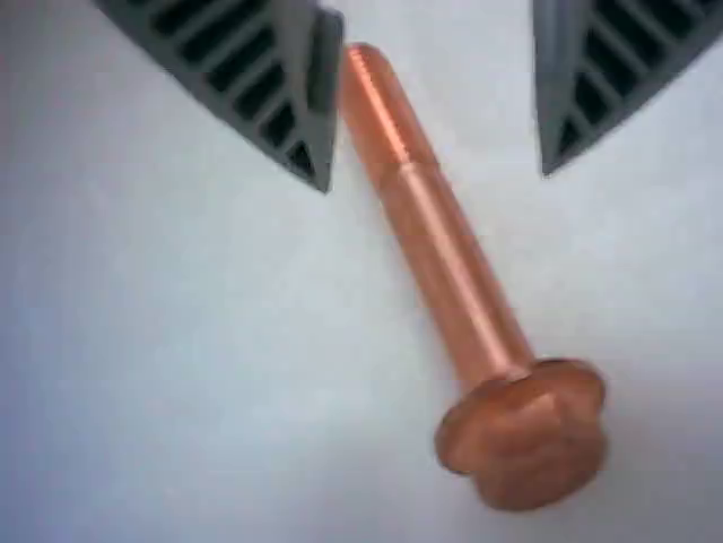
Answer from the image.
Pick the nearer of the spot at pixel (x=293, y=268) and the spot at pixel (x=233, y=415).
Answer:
spot at pixel (x=293, y=268)
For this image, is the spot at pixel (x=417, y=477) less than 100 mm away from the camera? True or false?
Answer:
False
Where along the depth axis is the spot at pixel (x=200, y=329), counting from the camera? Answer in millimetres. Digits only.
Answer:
151
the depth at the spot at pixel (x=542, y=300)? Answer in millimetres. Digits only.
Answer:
144
